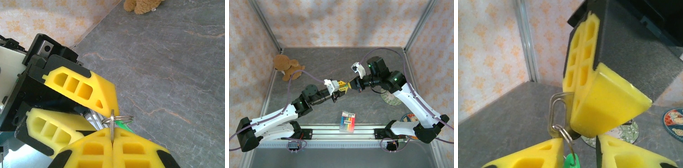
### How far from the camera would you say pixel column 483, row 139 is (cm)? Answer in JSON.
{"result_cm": 55.6}

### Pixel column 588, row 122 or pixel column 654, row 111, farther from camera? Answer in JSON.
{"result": "pixel column 654, row 111"}

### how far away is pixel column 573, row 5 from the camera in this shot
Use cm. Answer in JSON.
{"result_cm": 68.6}

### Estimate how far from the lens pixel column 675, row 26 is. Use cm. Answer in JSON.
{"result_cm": 9.8}

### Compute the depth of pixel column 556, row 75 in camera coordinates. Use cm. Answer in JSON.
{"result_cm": 89.3}

